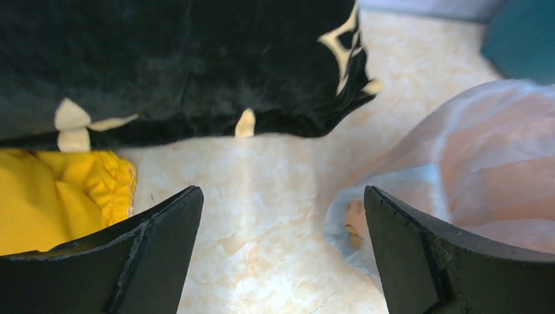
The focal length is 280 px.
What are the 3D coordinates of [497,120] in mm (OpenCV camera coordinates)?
(226, -39, 295)

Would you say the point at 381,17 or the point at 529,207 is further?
the point at 381,17

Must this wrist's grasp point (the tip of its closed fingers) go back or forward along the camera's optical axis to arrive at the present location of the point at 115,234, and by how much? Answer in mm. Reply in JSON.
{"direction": "back", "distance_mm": 64}

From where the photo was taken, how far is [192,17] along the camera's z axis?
290mm

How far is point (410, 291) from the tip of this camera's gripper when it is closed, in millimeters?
74

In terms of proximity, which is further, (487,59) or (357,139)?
(487,59)

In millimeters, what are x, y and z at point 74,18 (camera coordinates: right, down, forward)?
(-186, -124, 251)

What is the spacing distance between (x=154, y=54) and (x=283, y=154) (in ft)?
0.806

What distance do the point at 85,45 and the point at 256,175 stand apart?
273 millimetres

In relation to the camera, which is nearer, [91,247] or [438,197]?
[91,247]

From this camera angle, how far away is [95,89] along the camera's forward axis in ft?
0.965

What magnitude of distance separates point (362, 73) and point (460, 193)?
27.0 centimetres

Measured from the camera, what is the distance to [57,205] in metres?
0.328

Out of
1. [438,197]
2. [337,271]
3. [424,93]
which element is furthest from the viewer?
[424,93]

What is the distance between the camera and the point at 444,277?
7.6 centimetres

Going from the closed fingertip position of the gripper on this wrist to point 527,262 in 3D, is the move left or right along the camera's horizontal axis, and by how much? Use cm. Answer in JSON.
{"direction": "right", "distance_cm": 4.5}

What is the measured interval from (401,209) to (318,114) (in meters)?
0.380

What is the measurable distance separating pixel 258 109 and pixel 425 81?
370 mm

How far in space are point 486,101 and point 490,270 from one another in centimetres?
26.6

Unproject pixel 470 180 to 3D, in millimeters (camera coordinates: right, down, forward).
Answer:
(255, 31, 380)

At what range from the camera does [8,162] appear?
0.315m

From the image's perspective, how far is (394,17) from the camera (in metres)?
0.615

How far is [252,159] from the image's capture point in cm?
45.8

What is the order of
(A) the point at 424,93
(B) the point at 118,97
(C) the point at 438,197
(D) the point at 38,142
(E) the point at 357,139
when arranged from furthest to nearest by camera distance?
1. (A) the point at 424,93
2. (E) the point at 357,139
3. (D) the point at 38,142
4. (B) the point at 118,97
5. (C) the point at 438,197

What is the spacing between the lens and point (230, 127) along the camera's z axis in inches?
17.63

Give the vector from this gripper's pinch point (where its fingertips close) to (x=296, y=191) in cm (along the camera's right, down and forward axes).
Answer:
(2.4, 3.6, 30.9)

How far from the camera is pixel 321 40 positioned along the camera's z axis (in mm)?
369
